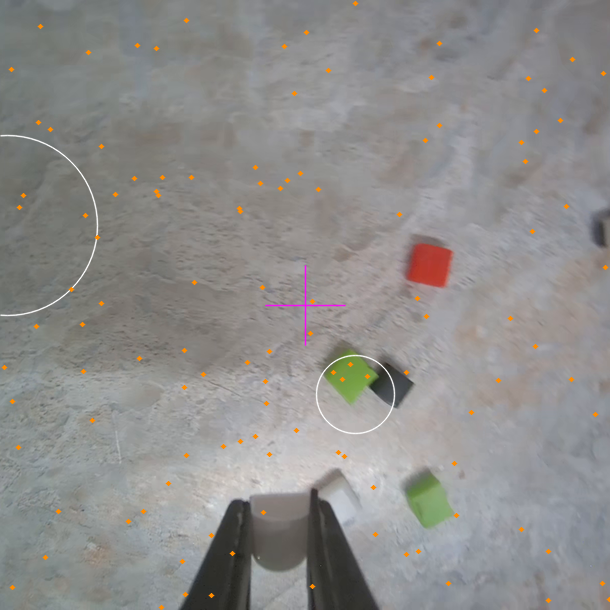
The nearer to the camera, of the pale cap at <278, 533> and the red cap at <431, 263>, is the pale cap.
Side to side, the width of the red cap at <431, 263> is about 19mm.
